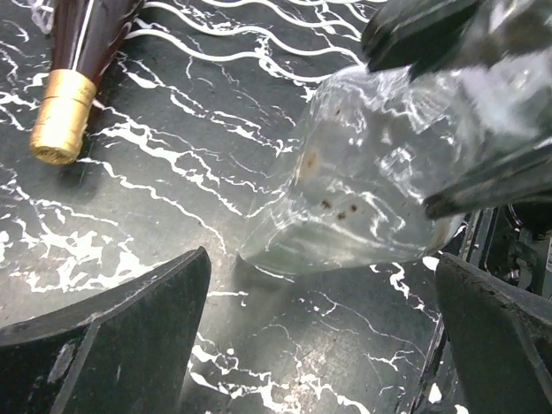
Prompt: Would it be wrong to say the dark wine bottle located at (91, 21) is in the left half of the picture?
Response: no

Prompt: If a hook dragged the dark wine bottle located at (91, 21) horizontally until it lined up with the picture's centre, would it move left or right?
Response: right

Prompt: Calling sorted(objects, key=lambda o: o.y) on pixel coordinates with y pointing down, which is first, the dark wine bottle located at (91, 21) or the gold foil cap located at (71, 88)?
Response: the dark wine bottle

